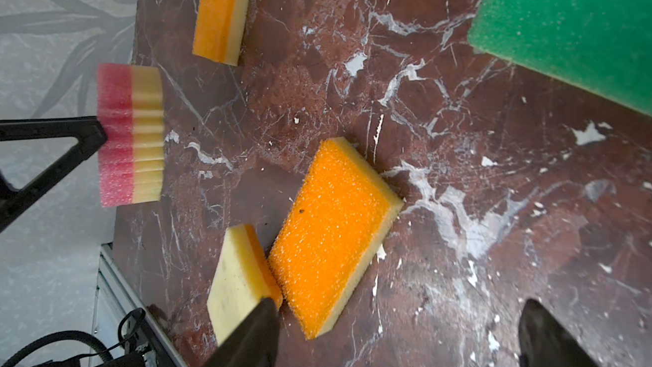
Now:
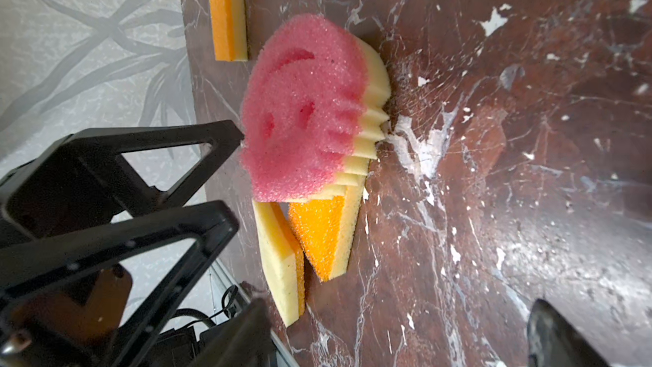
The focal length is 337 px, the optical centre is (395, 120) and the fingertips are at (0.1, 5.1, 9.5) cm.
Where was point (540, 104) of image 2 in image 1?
[627, 224]
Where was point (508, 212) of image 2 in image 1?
[569, 315]
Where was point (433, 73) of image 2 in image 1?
[504, 159]
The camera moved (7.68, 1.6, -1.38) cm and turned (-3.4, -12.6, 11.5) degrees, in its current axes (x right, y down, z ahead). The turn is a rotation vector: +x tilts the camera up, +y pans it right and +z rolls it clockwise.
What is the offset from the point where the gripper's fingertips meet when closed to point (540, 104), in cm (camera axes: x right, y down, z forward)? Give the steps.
In image 1: (627, 224)
Lens distortion: small
Corrected for the turn = (627, 224) rotated by (3.4, 12.6, -11.5) degrees = (772, 156)
Disparity in x = 772 - 540 = 232 px
Pixels from centre = 772 - 395 = 377 px
Depth = (focal length · move right - pixels from centre · move ahead) / disparity = (337 · 7.68 - 377 · (-1.38)) / 232 = (2588.16 - (-520.26)) / 232 = 3108.42 / 232 = 13.4 cm
Right of the camera = (x - centre x) · depth / focal length = (540 - 395) · 13.4 / 337 = 5.8 cm
Down from the camera = (y - centre y) · depth / focal length = (104 - 120) · 13.4 / 337 = -0.6 cm
Offset = (right, down, depth) - fingertips = (5.8, -0.6, 13.4) - (0.1, 5.1, 9.5) = (5.7, -5.7, 3.9) cm
Between the fingers? no
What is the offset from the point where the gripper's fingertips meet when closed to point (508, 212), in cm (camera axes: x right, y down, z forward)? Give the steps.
In image 1: (569, 315)
Lens distortion: small
Corrected for the turn = (569, 315) rotated by (3.4, 12.6, -11.5) degrees = (710, 268)
Disparity in x = 710 - 508 = 202 px
Pixels from centre = 710 - 395 = 315 px
Depth = (focal length · move right - pixels from centre · move ahead) / disparity = (337 · 7.68 - 315 · (-1.38)) / 202 = (2588.16 - (-434.7)) / 202 = 3022.86 / 202 = 15.0 cm
Right of the camera ≈ 5.0 cm
Down from the camera ≈ 3.8 cm
Offset = (right, down, depth) - fingertips = (5.0, 3.8, 15.0) - (0.1, 5.1, 9.5) = (4.9, -1.3, 5.5) cm
Between the fingers? no
